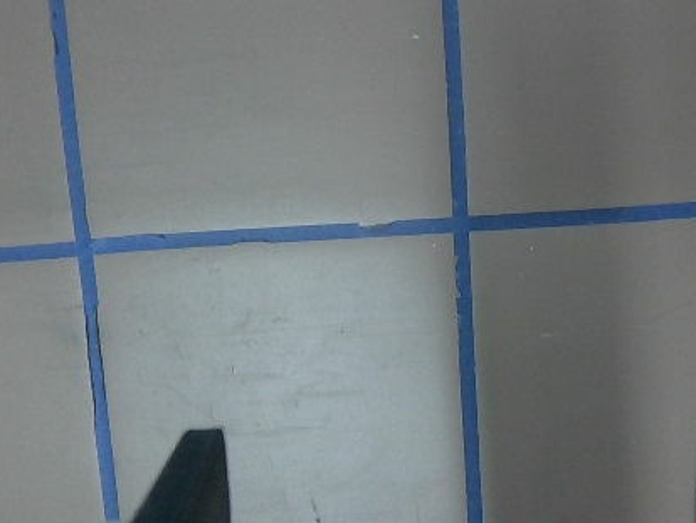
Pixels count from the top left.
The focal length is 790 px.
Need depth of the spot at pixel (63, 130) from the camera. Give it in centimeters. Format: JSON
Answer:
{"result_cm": 50.1}
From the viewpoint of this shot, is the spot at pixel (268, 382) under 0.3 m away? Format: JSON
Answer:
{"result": false}
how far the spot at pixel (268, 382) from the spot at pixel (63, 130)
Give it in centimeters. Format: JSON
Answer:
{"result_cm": 20.3}
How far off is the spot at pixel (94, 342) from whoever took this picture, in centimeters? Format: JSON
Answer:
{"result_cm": 51.9}
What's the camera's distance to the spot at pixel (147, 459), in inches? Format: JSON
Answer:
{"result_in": 20.7}
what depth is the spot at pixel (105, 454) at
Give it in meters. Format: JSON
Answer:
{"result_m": 0.529}
